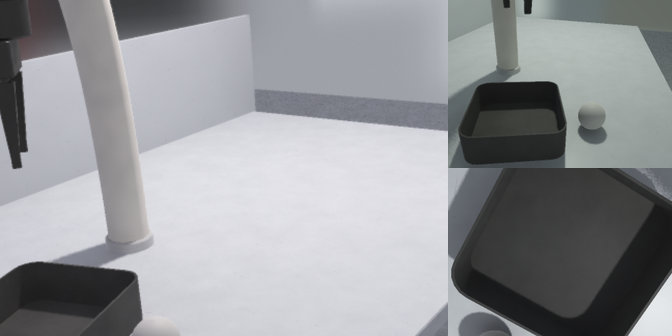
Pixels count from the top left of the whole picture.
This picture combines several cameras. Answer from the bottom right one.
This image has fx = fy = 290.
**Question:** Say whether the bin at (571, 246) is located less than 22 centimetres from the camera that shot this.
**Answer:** No

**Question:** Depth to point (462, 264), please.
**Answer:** 36.3 centimetres

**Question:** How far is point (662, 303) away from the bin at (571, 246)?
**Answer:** 15.3 centimetres

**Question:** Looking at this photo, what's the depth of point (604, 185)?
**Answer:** 37.8 centimetres

